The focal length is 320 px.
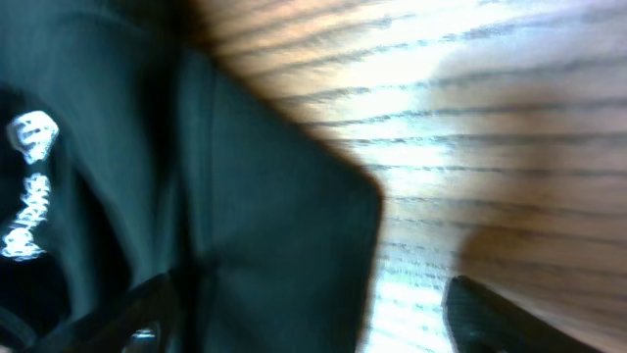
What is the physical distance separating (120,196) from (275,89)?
0.225ft

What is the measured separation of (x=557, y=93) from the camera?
84 mm

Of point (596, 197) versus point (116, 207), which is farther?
point (116, 207)

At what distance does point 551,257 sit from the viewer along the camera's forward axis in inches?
3.60

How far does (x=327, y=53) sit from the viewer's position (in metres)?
0.109

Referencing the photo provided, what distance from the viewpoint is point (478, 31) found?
0.291ft

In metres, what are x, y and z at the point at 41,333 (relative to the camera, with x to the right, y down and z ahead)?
(-0.122, 0.072, 0.143)

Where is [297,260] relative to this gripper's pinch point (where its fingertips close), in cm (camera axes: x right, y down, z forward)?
(-0.5, -0.3, 2.4)

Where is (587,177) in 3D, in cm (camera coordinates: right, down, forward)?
(7.4, 0.1, 8.4)

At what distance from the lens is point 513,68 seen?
0.284 feet

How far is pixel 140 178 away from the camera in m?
0.113

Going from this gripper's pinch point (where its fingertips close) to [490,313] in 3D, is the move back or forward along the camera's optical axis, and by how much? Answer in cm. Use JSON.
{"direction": "back", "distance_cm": 2.4}

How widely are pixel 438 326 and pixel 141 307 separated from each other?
9.4 cm

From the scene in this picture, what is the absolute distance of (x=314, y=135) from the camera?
0.383ft

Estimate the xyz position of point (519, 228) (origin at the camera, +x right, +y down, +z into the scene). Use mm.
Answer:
(62, 16, 93)

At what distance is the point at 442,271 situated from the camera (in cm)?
10.6

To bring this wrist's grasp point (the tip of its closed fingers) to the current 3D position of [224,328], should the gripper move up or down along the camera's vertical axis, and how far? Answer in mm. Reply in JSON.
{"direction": "down", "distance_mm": 27}

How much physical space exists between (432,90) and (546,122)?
0.102 ft

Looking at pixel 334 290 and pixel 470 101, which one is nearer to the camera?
pixel 470 101

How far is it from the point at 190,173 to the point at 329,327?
8.0 cm

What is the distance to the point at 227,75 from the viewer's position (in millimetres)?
127

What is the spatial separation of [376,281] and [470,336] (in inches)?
1.56

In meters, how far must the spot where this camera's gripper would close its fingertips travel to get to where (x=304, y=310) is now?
0.032

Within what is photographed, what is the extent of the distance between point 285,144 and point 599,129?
3.58 inches
